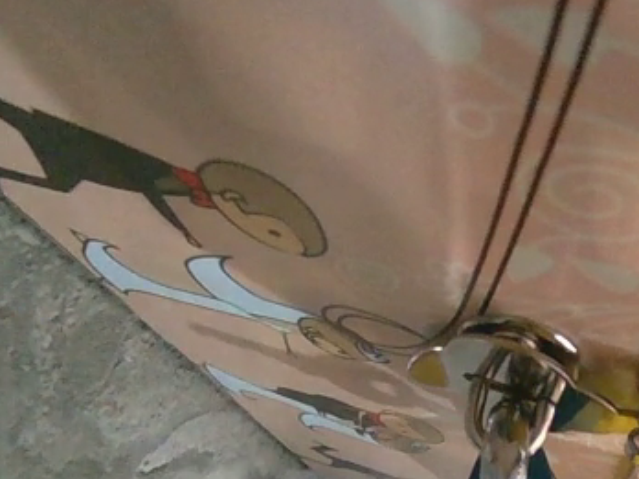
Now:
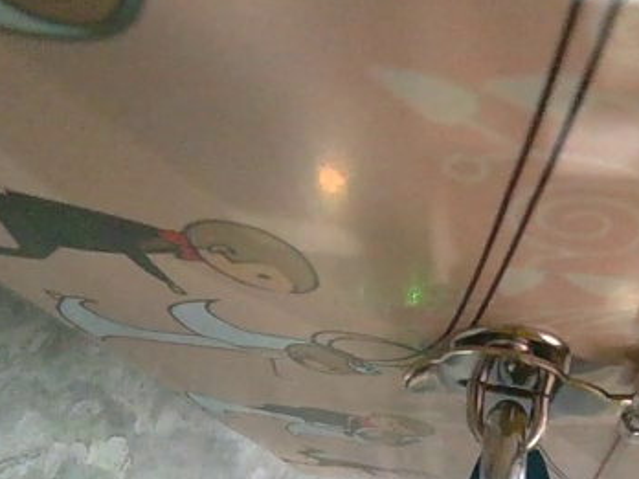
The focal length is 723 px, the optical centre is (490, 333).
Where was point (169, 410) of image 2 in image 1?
out of view
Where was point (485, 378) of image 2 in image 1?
moved
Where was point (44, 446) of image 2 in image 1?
out of view
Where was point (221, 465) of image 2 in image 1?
out of view
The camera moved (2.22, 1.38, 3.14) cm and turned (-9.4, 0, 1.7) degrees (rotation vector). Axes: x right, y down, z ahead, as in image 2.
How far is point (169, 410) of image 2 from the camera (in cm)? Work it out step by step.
In image 1: out of view, so can't triangulate
Depth ~ 16.1 cm
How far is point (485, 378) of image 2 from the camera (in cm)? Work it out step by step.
In image 1: it moved, so can't triangulate
Depth ~ 8.0 cm
